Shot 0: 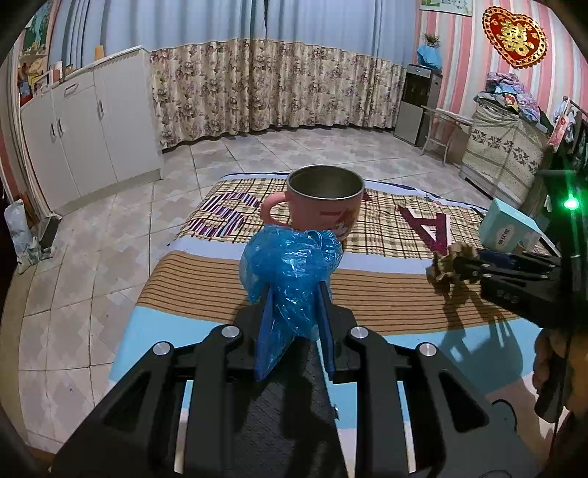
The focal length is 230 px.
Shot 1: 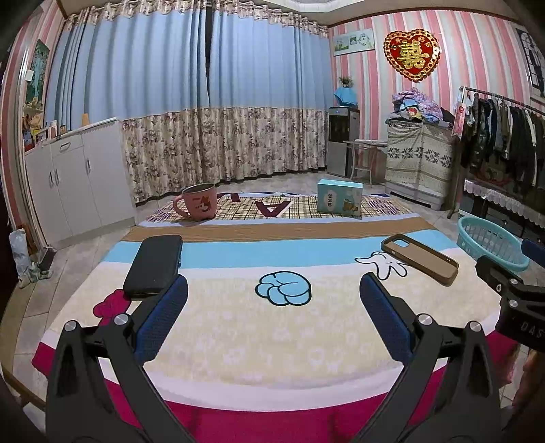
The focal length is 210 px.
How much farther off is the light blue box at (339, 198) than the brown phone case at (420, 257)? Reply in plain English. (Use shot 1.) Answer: That's about 0.181 m.
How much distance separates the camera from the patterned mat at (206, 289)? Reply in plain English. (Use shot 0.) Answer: Depth: 0.196 m.
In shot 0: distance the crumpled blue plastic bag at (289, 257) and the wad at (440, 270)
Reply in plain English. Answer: Estimated: 0.187 m.
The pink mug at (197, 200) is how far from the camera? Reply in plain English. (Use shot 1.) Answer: The camera is 0.440 m from the pink mug at (197, 200).
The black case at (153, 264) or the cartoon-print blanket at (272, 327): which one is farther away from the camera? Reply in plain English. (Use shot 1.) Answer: The black case sits farther back.
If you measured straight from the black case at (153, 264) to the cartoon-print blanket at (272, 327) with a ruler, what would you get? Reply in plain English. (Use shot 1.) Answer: My estimate is 0.201 m.
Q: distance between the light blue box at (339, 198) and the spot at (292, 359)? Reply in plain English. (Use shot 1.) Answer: 0.388 m or so.
